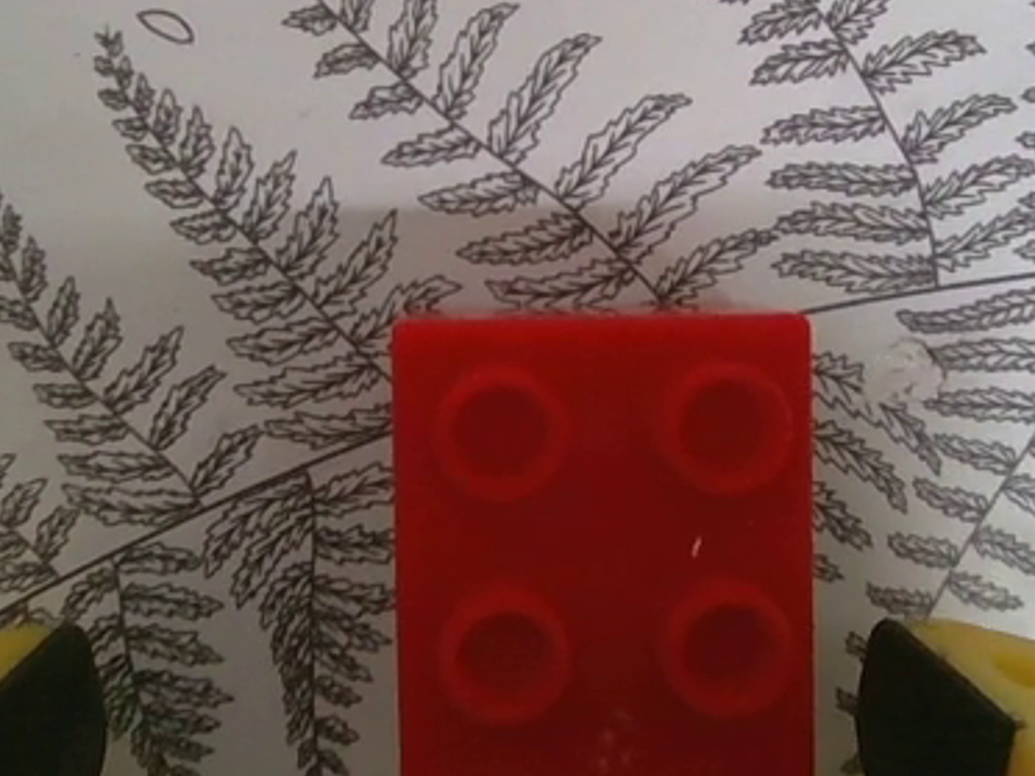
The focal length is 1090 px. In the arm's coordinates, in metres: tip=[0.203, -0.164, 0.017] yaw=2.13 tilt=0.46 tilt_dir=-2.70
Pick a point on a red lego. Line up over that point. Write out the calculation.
Red lego: at (602, 624)
Where the gripper would land: (478, 673)
Offset right in the picture ≈ 0.009 m
Offset up in the picture ≈ 0.009 m
Picture right, in the arm's axes = (cos(yaw), sin(yaw)) = (cos(2.13), sin(2.13)) = (-0.531, 0.848)
Picture up, in the arm's axes = (-sin(yaw), cos(yaw)) = (-0.848, -0.531)
Move = offset right · picture right + offset up · picture up = 0.009 · (-0.531, 0.848) + 0.009 · (-0.848, -0.531) = (-0.012, 0.003) m
Goal = tip + move = (0.203, -0.164) + (-0.012, 0.003) = (0.191, -0.161) m
Length of the move = √((-0.012)² + 0.003²) = 0.012 m
Lined up to begin with (within 0.02 m)? 0.012 < 0.02, so yes
